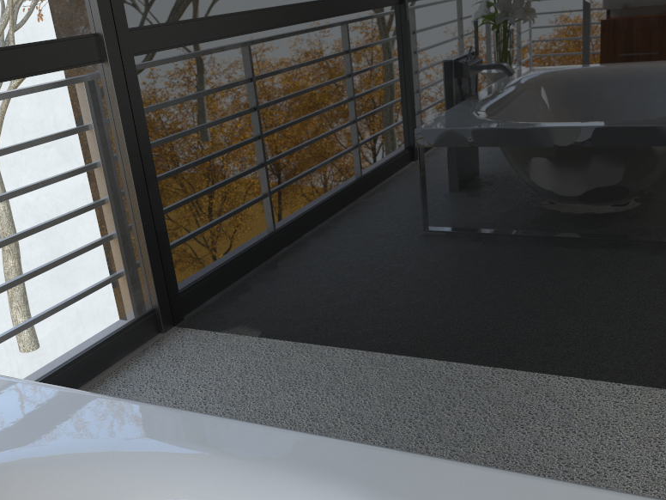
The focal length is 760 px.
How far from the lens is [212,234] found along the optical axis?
266cm

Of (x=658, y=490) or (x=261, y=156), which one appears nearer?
(x=658, y=490)

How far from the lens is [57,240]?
4170 millimetres

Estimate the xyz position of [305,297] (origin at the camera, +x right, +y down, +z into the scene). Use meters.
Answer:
(-0.09, 0.16, 2.57)

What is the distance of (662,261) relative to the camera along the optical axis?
79.0 inches

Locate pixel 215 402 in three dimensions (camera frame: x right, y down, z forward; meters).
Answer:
(-0.36, 0.47, 2.31)

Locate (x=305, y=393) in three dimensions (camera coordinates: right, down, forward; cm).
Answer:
(-9, 44, 231)

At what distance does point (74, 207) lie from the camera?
170 inches

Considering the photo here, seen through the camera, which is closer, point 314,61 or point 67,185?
point 314,61

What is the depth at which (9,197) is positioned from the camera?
18.8 feet

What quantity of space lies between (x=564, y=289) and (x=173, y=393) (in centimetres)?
123

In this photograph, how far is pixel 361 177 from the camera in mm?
2318

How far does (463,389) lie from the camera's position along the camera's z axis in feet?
7.32

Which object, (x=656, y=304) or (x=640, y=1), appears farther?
(x=656, y=304)

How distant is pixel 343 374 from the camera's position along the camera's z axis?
2398 mm

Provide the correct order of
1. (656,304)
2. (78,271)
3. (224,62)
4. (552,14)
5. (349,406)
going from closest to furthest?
1. (552,14)
2. (656,304)
3. (349,406)
4. (224,62)
5. (78,271)

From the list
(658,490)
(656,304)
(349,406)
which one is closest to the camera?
(658,490)

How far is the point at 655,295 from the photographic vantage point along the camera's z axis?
2.04 m

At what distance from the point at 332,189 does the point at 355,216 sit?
112 millimetres

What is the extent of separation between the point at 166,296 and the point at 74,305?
1.67m

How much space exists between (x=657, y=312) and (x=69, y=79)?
5.45 metres

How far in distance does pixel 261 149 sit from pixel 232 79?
232 mm

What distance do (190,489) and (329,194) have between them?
1.39m
